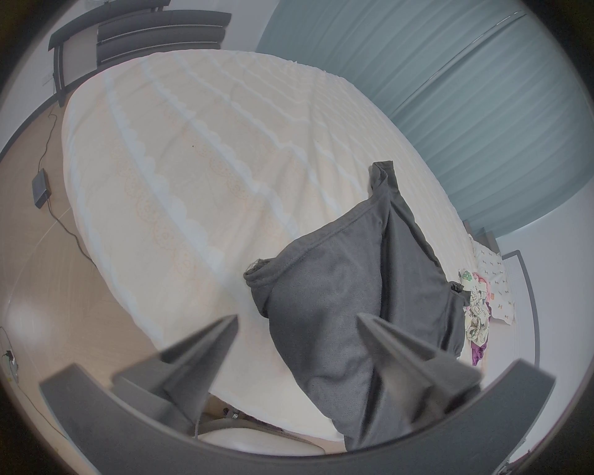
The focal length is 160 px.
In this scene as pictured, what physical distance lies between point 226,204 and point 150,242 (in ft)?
0.229

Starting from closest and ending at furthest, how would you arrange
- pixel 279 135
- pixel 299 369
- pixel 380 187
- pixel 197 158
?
pixel 299 369
pixel 197 158
pixel 279 135
pixel 380 187

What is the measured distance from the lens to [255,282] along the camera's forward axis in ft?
0.381

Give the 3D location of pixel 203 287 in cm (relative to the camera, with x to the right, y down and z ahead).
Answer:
(-6.7, 3.7, 10.4)

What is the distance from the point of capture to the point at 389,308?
173mm

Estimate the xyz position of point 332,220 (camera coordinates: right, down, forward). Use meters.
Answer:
(0.043, -0.020, 0.187)

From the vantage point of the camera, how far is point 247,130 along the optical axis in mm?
179

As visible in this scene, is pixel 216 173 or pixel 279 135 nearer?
pixel 216 173

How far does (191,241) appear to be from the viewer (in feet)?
0.363

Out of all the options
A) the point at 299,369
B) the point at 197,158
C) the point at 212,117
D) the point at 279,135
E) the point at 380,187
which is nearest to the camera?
the point at 299,369

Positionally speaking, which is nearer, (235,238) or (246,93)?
(235,238)

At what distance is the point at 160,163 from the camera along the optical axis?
11.4 cm

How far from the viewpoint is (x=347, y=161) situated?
263 millimetres

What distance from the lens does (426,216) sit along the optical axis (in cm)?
38.8

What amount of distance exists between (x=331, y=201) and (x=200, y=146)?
165 millimetres

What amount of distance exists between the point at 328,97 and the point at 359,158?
29.4 cm

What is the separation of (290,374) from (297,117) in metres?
0.345

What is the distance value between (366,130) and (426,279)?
1.449ft

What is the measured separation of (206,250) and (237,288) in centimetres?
3.7

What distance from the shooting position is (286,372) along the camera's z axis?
0.350 feet

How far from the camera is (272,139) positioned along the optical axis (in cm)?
19.2

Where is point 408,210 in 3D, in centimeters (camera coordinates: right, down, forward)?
(23.6, -5.7, 29.2)

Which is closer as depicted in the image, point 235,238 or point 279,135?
point 235,238
